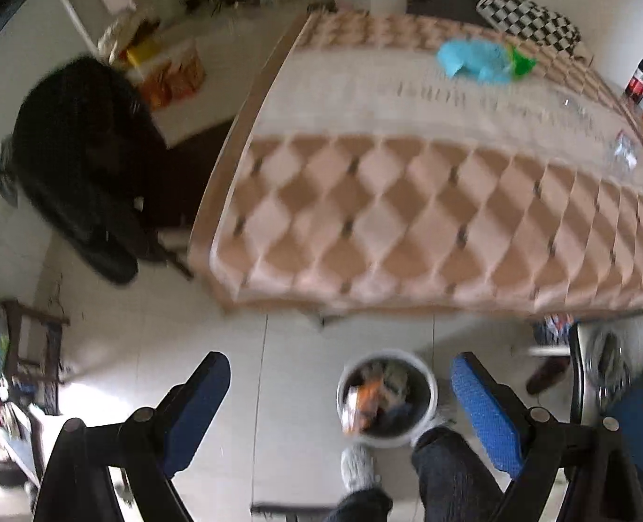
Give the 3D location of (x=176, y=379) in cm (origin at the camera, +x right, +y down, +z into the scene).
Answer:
(-58.7, 46.6, 97.9)

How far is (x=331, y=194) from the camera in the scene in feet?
1.001

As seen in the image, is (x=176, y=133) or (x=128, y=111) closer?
(x=128, y=111)

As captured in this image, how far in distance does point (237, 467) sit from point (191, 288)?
0.742 metres

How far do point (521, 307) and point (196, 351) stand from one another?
1.075 m

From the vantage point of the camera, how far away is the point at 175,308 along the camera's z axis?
1103 mm

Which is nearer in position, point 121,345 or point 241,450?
point 241,450

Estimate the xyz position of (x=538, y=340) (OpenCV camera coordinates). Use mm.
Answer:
(810, 292, 823)

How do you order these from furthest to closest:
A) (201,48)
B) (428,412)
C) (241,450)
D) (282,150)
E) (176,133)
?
(201,48)
(176,133)
(241,450)
(428,412)
(282,150)

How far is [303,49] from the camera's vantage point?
0.458m

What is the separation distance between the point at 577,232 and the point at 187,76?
220.5 centimetres

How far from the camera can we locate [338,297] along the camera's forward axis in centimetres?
34.6

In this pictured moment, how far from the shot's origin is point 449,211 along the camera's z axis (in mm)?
281

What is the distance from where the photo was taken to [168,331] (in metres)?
1.065

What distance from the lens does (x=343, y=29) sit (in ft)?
1.606

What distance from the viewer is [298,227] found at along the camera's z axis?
294mm

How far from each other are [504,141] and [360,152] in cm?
20.7
